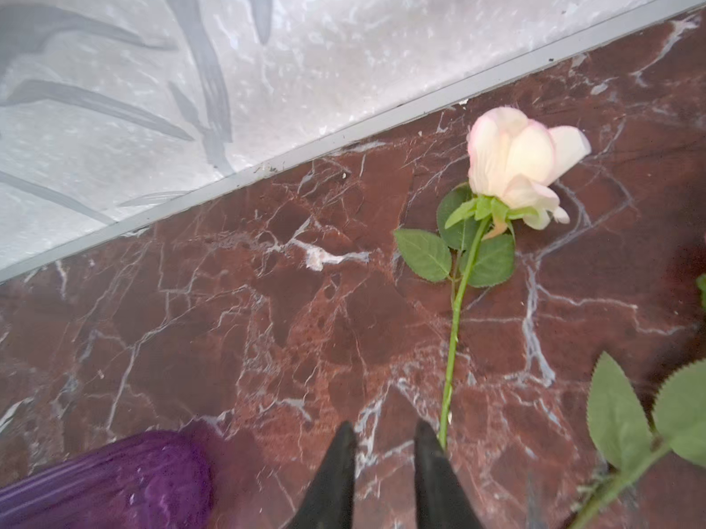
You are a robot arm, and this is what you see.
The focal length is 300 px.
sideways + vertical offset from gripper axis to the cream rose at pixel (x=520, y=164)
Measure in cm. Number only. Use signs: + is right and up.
[9.2, 5.4]
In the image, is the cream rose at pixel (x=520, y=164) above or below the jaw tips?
above
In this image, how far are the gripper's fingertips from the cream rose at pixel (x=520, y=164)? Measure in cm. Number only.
17.3
